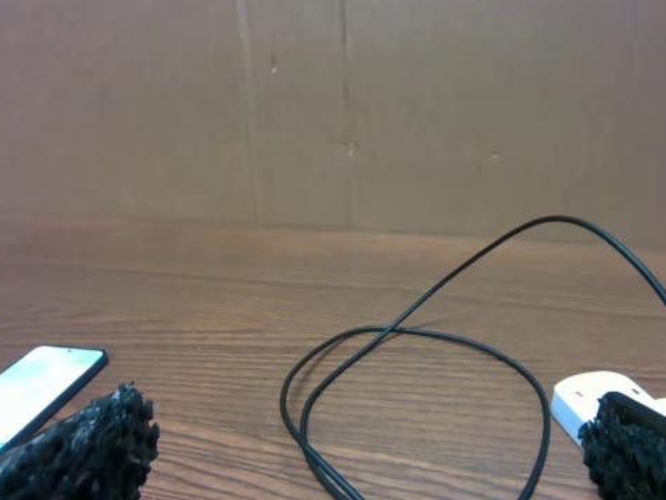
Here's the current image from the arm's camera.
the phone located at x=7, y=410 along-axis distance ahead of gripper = 7.4 in
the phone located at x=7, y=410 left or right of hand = left
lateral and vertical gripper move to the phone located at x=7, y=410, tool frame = left by 11.3 in / down by 7.3 in
